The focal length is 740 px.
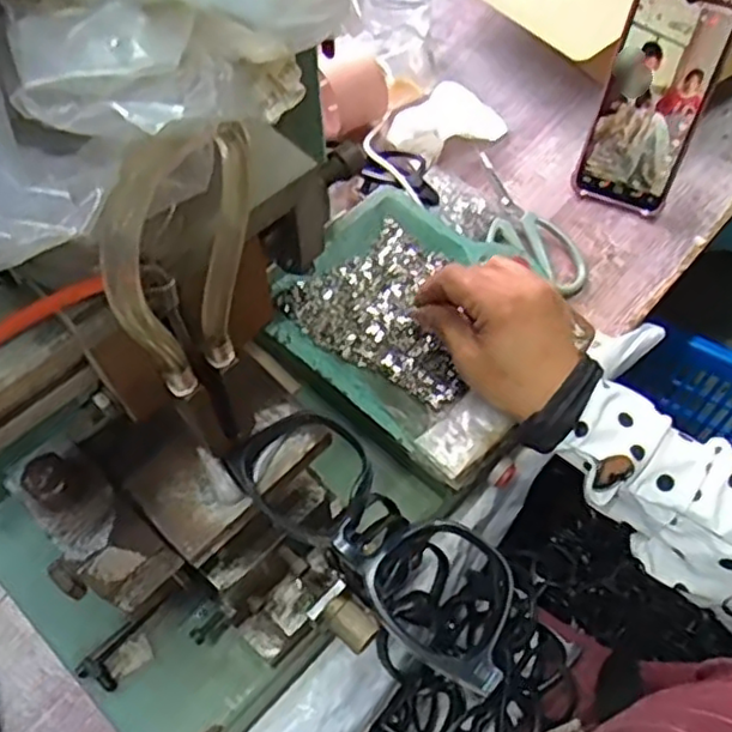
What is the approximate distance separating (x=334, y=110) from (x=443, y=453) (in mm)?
337

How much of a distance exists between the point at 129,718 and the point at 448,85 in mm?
566

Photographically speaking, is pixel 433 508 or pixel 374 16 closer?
pixel 433 508

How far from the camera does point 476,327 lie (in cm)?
43.1

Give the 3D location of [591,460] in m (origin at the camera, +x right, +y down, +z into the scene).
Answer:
(0.126, 0.053, 0.408)

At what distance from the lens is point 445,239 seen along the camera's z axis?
523 millimetres

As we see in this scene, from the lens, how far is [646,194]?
0.614 metres

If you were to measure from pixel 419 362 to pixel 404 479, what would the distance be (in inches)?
3.06

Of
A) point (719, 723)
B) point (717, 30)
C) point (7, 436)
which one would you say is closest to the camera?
point (7, 436)

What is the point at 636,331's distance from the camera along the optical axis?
1.858ft

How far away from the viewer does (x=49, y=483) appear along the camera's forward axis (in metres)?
0.287

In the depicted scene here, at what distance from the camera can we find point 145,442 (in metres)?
0.316

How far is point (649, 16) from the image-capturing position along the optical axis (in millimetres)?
543

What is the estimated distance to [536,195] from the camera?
63.6cm

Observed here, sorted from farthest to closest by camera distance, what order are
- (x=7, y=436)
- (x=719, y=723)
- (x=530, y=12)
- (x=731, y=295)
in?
(x=731, y=295) → (x=530, y=12) → (x=719, y=723) → (x=7, y=436)

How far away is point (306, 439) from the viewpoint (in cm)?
31.8

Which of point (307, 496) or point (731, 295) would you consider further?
point (731, 295)

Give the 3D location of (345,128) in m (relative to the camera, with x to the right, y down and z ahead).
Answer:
(-0.017, -0.206, 0.645)

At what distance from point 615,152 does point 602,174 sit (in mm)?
22

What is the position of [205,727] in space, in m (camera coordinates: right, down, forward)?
(-0.083, 0.188, 0.390)

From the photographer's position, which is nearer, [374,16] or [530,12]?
[374,16]

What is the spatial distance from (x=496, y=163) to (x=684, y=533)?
38.5 cm

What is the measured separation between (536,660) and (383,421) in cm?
23.8
